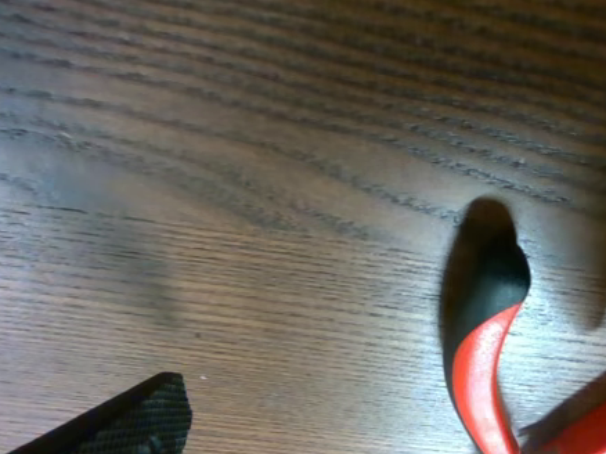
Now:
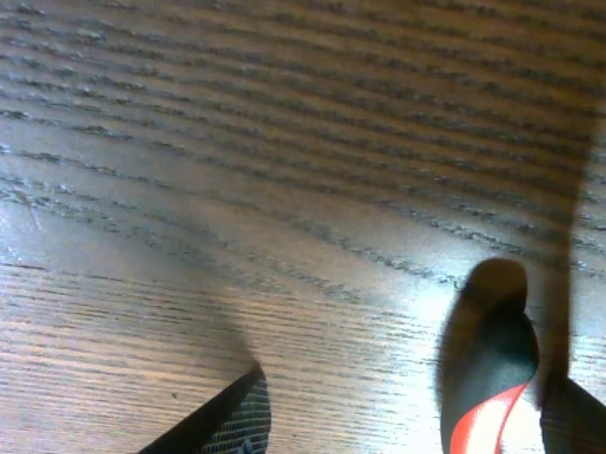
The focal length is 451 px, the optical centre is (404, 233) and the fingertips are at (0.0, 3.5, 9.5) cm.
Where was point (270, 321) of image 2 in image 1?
[287, 259]
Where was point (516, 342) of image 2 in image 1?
[510, 266]
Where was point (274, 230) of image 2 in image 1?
[292, 169]
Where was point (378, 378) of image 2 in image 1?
[385, 314]
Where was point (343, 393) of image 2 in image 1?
[353, 331]
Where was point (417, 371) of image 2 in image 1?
[420, 307]
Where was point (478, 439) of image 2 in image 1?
[477, 361]
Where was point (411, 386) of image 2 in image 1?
[415, 322]
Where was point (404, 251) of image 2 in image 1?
[409, 187]
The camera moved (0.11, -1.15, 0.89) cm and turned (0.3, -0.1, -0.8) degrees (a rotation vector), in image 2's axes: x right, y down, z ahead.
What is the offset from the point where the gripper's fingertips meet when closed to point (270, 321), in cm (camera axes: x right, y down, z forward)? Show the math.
Match in image 1: (287, 259)
Lens distortion: small
Corrected for the turn = (287, 259) rotated by (-0.3, 0.1, 0.8) degrees = (287, 260)
Parallax in y = 260 − 321 = -61 px
Pixels from centre = 260 − 233 = 27 px
Depth = (focal length × move down − pixels from centre × move ahead) ÷ parallax = (451 × (-1.15) − 27 × 0.89) ÷ (-61) = (-518.65 − 24.03) ÷ (-61) = -542.68 ÷ (-61) = 8.9 cm
Right of the camera = (x − centre x) × depth ÷ focal length = (270 − 404) × 8.9 ÷ 451 = -2.6 cm
Down from the camera = (y − centre y) × depth ÷ focal length = (321 − 233) × 8.9 ÷ 451 = 1.7 cm
Offset = (right, down, depth) − fingertips = (-2.6, 1.7, 8.9) − (0.0, 3.5, 9.5) = (-2.6, -1.8, -0.6) cm
Between the fingers? no
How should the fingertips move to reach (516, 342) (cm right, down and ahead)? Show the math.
Match in image 1: (510, 266)
Lens distortion: small
Corrected for the turn = (510, 266) rotated by (-0.3, 0.1, 0.8) degrees = (510, 270)
Parallax in y = 270 − 342 = -72 px
Pixels from centre = 270 − 233 = 37 px
Depth = (focal length × move down − pixels from centre × move ahead) ÷ parallax = (451 × (-1.15) − 37 × 0.89) ÷ (-72) = (-518.65 − 32.93) ÷ (-72) = -551.58 ÷ (-72) = 7.7 cm
Right of the camera = (x − centre x) × depth ÷ focal length = (516 − 404) × 7.7 ÷ 451 = 1.9 cm
Down from the camera = (y − centre y) × depth ÷ focal length = (342 − 233) × 7.7 ÷ 451 = 1.9 cm
Offset = (right, down, depth) − fingertips = (1.9, 1.9, 7.7) − (0.0, 3.5, 9.5) = (1.9, -1.6, -1.8) cm
Between the fingers? no
